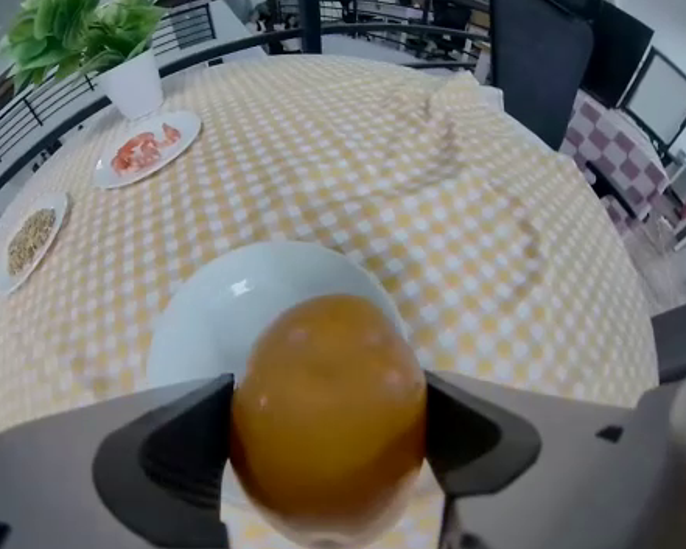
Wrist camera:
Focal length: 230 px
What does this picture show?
A gripper holds a rounded orange-brown object over a table with a checked cloth, plates and a potted plant.
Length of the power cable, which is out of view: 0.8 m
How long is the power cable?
The power cable is 0.8 m long.
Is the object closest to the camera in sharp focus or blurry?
It looks somewhat blurry.
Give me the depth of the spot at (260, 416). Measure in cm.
7.4 cm
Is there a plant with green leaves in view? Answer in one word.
Yes
